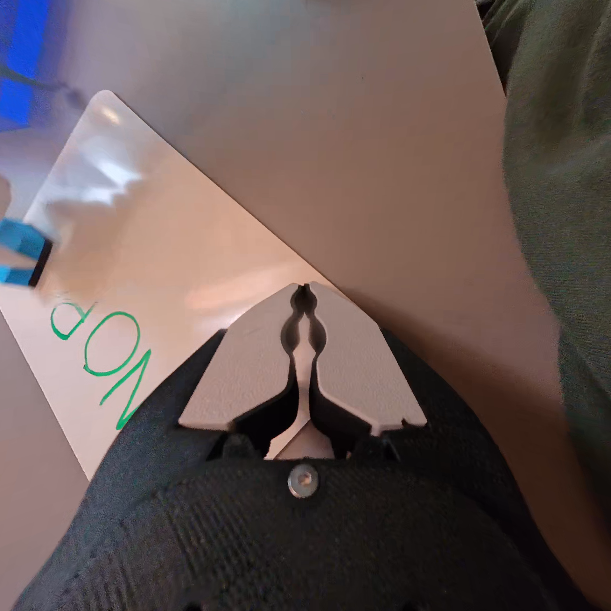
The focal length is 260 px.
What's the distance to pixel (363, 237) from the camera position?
141 mm

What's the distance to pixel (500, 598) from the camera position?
37 mm

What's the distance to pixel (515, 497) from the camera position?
51 mm

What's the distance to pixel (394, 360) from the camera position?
83 mm

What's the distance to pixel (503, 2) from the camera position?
132 mm

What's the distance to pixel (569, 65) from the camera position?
104 mm

